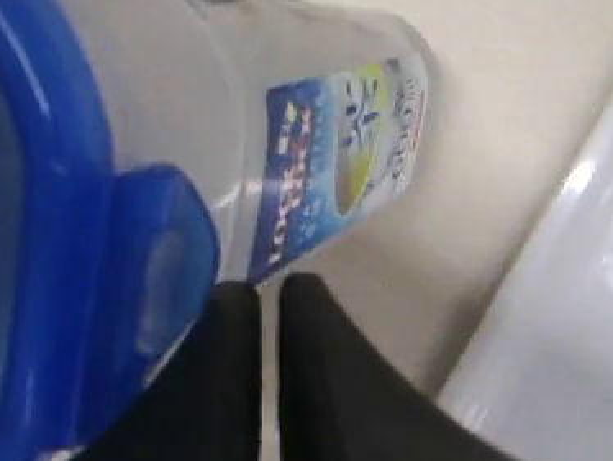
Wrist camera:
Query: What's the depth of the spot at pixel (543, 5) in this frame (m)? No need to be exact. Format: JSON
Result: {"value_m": 0.24}
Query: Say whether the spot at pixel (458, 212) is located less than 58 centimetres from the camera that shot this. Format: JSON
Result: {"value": true}
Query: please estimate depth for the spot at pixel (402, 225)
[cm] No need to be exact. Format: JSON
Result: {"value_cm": 25}
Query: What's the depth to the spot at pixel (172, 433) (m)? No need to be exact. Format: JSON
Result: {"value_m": 0.08}
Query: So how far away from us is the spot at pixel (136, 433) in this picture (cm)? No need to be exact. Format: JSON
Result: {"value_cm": 7}
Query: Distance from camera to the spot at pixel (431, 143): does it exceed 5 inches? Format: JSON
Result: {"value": true}
